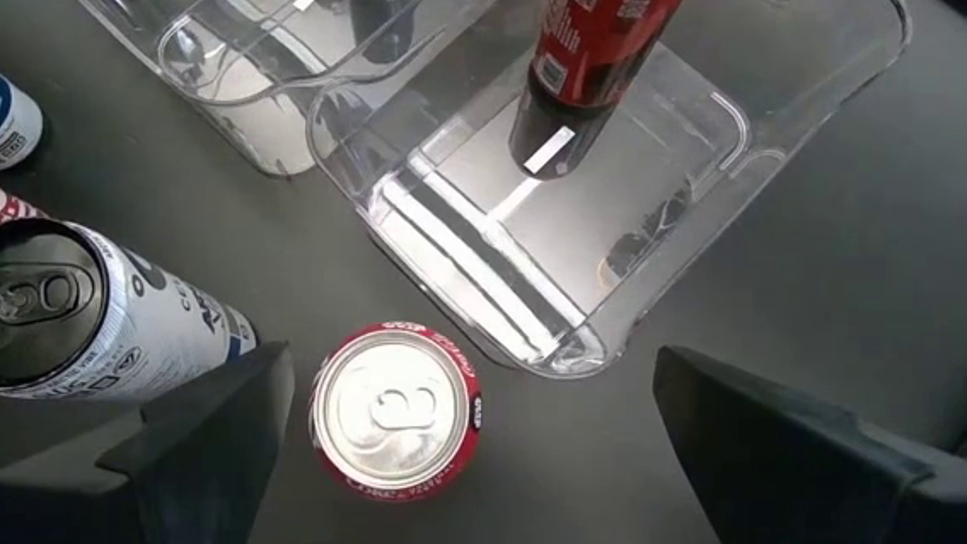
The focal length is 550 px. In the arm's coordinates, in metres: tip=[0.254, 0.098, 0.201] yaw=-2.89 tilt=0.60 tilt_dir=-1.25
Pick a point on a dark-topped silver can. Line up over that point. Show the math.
Dark-topped silver can: pixel (23, 311)
Where the gripper would land: (465, 373)
Offset right in the image ≈ -0.136 m
Offset up in the image ≈ 0.017 m
Image right, in the arm's axes = (cos(yaw), sin(yaw)) = (cos(-2.89), sin(-2.89)) = (-0.969, -0.249)
Image up, in the arm's axes = (-sin(yaw), cos(yaw)) = (0.249, -0.969)
Move = offset right * image right + offset up * image up = -0.136 * (-0.969, -0.249) + 0.017 * (0.249, -0.969) = (0.136, 0.017) m
Target = tip + move = (0.254, 0.098) + (0.136, 0.017) = (0.390, 0.115) m
Length of the move = sqrt(0.136^2 + 0.017^2) = 0.137 m
Lined up already (within 0.02 m)? 0.137 >= 0.02, so no
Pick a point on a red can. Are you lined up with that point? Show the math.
Red can: pixel (393, 413)
Where the gripper would land: (465, 373)
Offset right in the image ≈ -0.026 m
Offset up in the image ≈ -0.013 m
Image right, in the arm's axes = (cos(yaw), sin(yaw)) = (cos(-2.89), sin(-2.89)) = (-0.969, -0.249)
Image up, in the arm's axes = (-sin(yaw), cos(yaw)) = (0.249, -0.969)
Move = offset right * image right + offset up * image up = -0.026 * (-0.969, -0.249) + (-0.013) * (0.249, -0.969) = (0.022, 0.019) m
Target = tip + move = (0.254, 0.098) + (0.022, 0.019) = (0.276, 0.117) m
Length of the move = sqrt(0.022^2 + 0.019^2) = 0.029 m
Lined up (within 0.02 m)? 0.029 >= 0.02, so no
